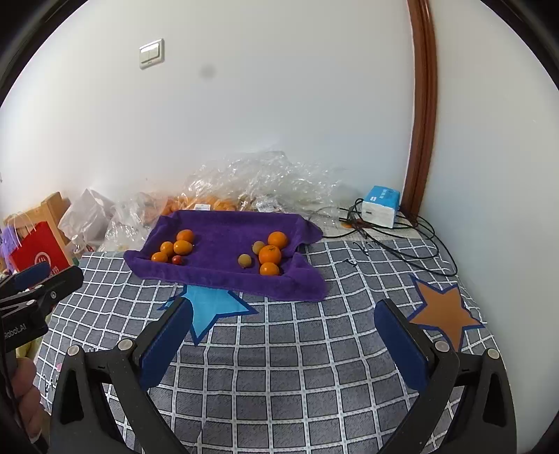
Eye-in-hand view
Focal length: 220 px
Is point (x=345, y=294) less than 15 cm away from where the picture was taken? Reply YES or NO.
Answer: NO.
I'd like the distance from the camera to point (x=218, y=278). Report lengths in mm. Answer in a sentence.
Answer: The camera sees point (x=218, y=278) at a depth of 348 mm.
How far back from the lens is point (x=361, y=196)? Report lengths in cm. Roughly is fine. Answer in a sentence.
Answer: The depth of point (x=361, y=196) is 65 cm.
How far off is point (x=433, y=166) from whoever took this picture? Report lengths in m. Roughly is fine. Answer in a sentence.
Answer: The distance between the lens and point (x=433, y=166) is 0.50 m.
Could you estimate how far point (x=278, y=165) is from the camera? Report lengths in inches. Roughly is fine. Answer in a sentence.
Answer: Along the camera's viewing axis, point (x=278, y=165) is 22 in out.
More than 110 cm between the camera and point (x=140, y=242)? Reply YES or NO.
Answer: NO.
